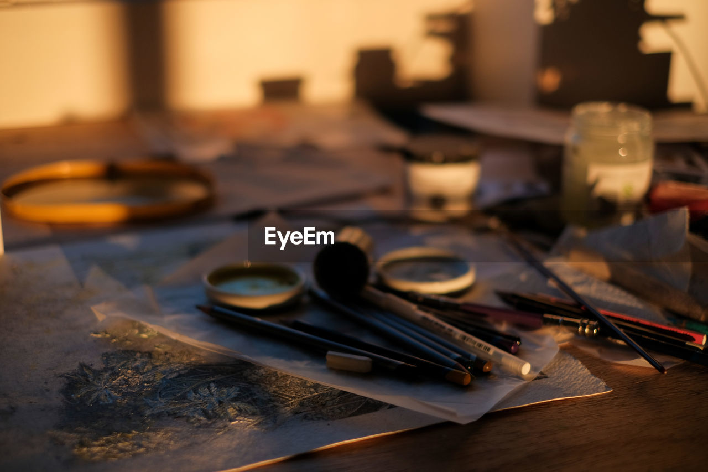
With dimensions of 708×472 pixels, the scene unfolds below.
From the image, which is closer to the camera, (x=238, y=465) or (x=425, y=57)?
(x=238, y=465)

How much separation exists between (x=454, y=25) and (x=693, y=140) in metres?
0.72

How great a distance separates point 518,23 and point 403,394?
99cm

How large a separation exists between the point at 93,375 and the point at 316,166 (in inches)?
24.4

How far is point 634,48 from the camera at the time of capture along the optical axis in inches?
40.4

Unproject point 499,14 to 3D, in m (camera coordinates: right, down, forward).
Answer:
(0.30, -0.45, 1.31)

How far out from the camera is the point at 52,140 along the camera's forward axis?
1.15m

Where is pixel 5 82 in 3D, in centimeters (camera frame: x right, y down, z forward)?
(-65, -28, 120)

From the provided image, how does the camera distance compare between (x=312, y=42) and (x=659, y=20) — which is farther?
(x=312, y=42)

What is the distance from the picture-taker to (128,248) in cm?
74

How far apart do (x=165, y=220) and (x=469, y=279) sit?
0.42 metres

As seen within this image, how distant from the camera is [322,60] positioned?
1.37 m

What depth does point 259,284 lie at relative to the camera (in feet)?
2.03

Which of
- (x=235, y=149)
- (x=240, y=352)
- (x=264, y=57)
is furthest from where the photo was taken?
(x=264, y=57)

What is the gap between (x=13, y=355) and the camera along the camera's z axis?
511 mm

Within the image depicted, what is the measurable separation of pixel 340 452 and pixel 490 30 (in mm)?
1139

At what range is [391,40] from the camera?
1395mm

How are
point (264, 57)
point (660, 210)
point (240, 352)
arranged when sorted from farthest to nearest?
point (264, 57) → point (660, 210) → point (240, 352)

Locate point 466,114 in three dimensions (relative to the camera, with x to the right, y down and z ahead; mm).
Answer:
(189, -204, 1085)

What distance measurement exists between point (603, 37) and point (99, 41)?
916 millimetres

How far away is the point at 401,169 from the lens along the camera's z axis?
105 centimetres

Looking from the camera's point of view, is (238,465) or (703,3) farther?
(703,3)

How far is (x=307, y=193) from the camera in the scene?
0.91m
